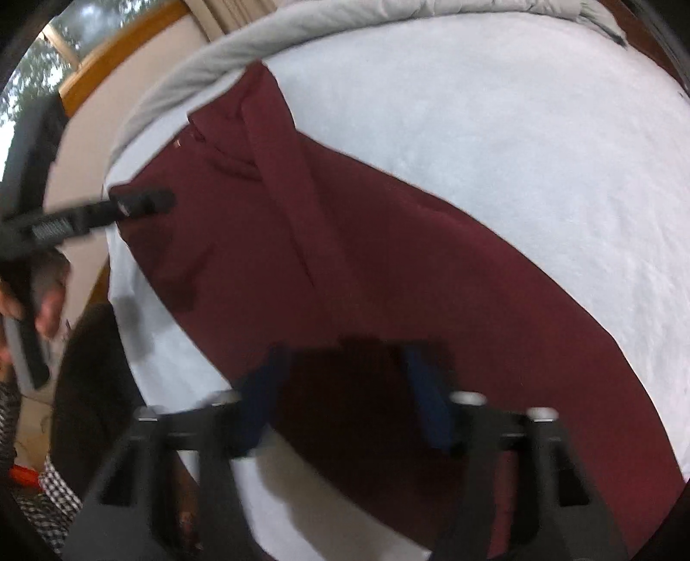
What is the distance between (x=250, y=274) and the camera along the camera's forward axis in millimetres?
195

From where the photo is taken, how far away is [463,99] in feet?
0.727

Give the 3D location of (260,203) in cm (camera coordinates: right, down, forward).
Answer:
(-7.4, -6.8, 22.0)

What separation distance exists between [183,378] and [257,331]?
0.087 metres

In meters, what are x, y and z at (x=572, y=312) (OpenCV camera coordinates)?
(0.135, 0.018, 0.114)

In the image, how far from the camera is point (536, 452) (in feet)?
0.158

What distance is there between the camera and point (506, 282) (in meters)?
0.130

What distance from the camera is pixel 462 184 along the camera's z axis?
17.9 centimetres

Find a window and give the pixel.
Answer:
[48,65]

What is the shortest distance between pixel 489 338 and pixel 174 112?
0.750 meters

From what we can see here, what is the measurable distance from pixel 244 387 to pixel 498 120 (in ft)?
0.968

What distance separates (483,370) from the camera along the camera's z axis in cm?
11.9

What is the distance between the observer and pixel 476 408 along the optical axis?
0.073 meters

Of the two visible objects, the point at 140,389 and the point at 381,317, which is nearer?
the point at 381,317

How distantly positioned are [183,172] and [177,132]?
16.8 cm

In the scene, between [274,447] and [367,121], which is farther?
[367,121]

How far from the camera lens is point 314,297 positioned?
0.175m

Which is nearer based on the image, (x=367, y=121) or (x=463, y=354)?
(x=463, y=354)
